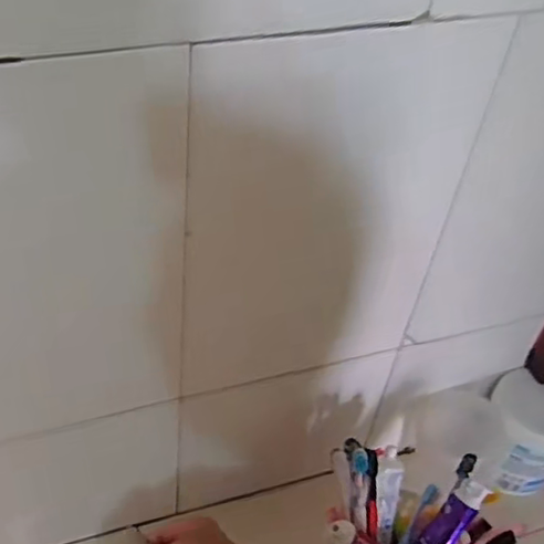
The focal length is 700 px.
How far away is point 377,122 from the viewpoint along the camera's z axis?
65.8 centimetres

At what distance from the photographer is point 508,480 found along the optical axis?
2.800 feet

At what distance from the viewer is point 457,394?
33.62 inches

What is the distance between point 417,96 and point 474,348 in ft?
1.22

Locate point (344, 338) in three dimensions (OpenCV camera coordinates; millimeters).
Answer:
(75, 76, 746)

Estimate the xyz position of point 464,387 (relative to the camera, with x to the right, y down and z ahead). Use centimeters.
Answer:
(23.4, 14.8, 86.5)

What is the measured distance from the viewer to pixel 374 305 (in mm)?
729

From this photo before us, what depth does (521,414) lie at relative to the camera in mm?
857

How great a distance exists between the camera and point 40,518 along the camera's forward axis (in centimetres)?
69.5

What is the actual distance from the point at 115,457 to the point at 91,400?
0.307 ft

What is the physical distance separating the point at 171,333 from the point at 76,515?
0.27 meters

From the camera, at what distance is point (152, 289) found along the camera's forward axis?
575 millimetres

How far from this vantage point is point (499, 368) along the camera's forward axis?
0.89m

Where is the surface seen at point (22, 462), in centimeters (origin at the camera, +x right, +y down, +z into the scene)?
(-24.8, 18.9, 65.0)

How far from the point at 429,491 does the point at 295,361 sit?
0.20m

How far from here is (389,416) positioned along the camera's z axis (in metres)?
0.84

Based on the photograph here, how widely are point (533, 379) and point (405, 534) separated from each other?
263 millimetres
